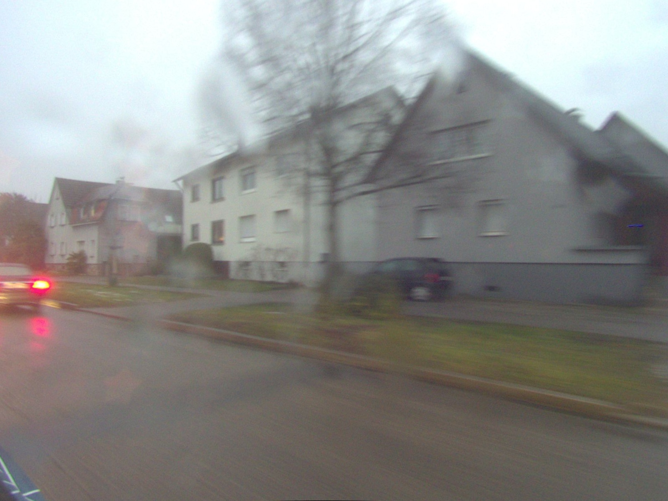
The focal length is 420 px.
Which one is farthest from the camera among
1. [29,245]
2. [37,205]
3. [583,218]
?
[37,205]

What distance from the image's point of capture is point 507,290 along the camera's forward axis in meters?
13.9

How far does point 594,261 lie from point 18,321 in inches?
620

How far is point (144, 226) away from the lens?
1507 inches

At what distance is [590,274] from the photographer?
1238 cm

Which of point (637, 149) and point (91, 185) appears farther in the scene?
point (91, 185)

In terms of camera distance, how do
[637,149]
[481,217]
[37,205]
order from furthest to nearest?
[37,205], [637,149], [481,217]

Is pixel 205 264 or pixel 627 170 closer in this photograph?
pixel 627 170

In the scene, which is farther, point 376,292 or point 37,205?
point 37,205

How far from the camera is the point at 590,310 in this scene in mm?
11597

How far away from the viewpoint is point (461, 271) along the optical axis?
14902 mm

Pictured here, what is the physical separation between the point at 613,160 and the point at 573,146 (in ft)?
11.7

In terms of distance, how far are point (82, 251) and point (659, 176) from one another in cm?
4139

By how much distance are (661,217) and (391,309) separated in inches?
445

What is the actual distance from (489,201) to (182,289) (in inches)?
553

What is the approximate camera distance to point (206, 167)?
28109mm

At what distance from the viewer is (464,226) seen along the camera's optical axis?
1488 centimetres

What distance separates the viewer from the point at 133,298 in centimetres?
1427

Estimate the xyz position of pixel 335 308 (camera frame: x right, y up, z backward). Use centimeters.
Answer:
(3, -127, -937)

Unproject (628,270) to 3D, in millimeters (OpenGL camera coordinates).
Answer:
(8239, -535, -11780)

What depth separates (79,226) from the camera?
37578 mm

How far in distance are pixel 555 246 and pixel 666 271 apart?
438 centimetres

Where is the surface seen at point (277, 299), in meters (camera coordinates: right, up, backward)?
(-2.00, -1.65, -14.50)
